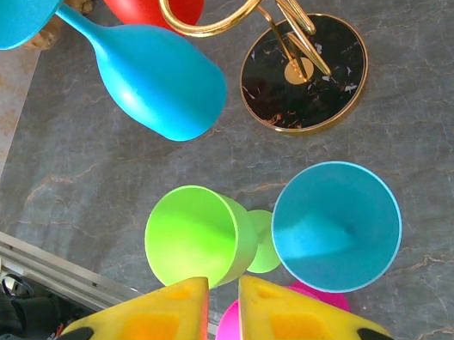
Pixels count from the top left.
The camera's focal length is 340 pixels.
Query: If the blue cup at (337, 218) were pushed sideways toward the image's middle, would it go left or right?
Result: left
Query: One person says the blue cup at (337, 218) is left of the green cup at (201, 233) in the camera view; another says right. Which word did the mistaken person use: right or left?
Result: left
